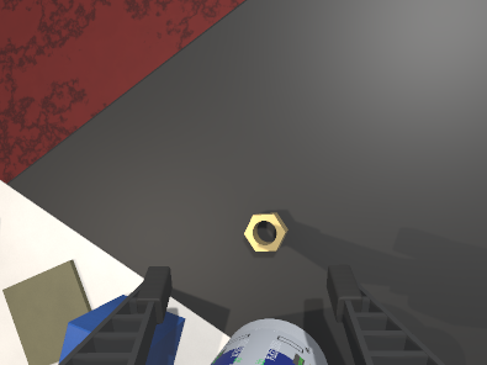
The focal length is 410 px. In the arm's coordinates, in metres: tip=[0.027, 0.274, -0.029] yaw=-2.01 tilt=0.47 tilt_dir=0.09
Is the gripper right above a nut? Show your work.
Nut: pixel (254, 234)
Going straight down, the gripper lands at: (275, 251)
Offset right in the image ~ -0.010 m
Offset up in the image ~ 0.011 m
Image right, in the arm's axes = (cos(yaw), sin(yaw)) = (cos(-2.01), sin(-2.01)) = (-0.425, -0.905)
Image up, in the arm's axes = (-sin(yaw), cos(yaw)) = (0.905, -0.425)
Move = offset right * image right + offset up * image up = -0.010 * (-0.425, -0.905) + 0.011 * (0.905, -0.425) = (0.014, 0.004) m
Target = tip + move = (0.027, 0.274) + (0.014, 0.004) = (0.041, 0.278) m
Length of the move = sqrt(0.014**2 + 0.004**2) = 0.015 m
Lined up (within 0.02 m)? 0.015 < 0.02, so yes
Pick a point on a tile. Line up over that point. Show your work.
Tile: pixel (46, 311)
Going straight down, the gripper lands at: (275, 251)
Offset right in the image ~ -0.146 m
Offset up in the image ~ -0.042 m
Image right, in the arm's axes = (cos(yaw), sin(yaw)) = (cos(-2.01), sin(-2.01)) = (-0.425, -0.905)
Image up, in the arm's axes = (-sin(yaw), cos(yaw)) = (0.905, -0.425)
Move = offset right * image right + offset up * image up = -0.146 * (-0.425, -0.905) + (-0.042) * (0.905, -0.425) = (0.024, 0.150) m
Target = tip + move = (0.027, 0.274) + (0.024, 0.150) = (0.051, 0.424) m
Length of the move = sqrt(0.024**2 + 0.150**2) = 0.152 m
Lined up before the move (within 0.02 m)? 0.152 >= 0.02, so no
